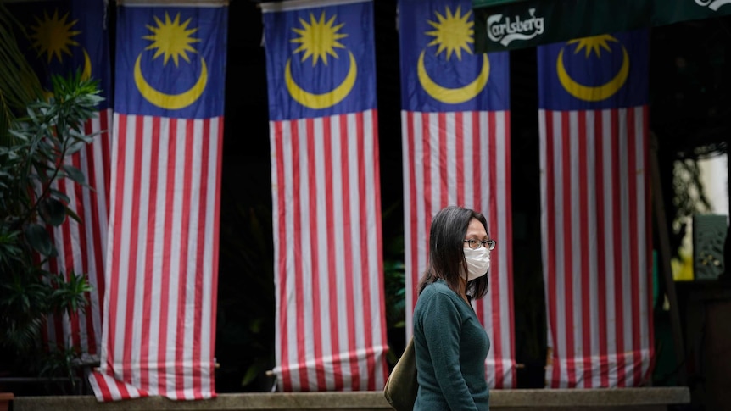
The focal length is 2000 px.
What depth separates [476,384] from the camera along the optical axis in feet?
28.2

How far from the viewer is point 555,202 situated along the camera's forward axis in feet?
53.8

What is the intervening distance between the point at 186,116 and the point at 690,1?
5.03 m

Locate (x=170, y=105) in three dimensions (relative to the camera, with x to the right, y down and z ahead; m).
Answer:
(-1.61, -0.83, 16.55)

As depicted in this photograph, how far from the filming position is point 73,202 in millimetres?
16719

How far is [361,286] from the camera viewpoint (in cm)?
1623

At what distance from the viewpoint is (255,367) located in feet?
59.0

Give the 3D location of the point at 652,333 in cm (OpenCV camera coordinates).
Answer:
(235, 105, 1639)

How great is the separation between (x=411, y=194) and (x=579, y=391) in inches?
83.1

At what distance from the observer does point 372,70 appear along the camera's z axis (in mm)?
16625

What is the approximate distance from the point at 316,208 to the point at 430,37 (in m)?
1.70

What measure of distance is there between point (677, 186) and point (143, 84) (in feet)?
43.8

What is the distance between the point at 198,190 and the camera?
16.5 meters

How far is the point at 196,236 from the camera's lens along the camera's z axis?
16391mm

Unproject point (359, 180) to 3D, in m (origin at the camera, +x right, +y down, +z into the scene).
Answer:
(-0.05, -0.20, 16.42)

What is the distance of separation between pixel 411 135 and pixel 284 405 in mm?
2493

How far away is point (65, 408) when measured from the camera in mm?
15797

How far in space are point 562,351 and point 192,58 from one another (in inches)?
154
